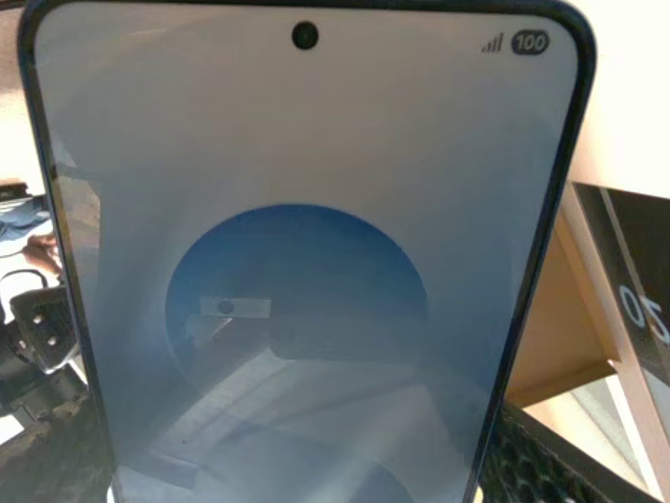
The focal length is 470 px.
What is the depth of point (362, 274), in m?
0.070
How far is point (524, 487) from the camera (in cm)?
7.9
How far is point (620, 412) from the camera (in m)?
1.092
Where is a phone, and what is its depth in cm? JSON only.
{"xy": [305, 148], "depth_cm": 6.2}
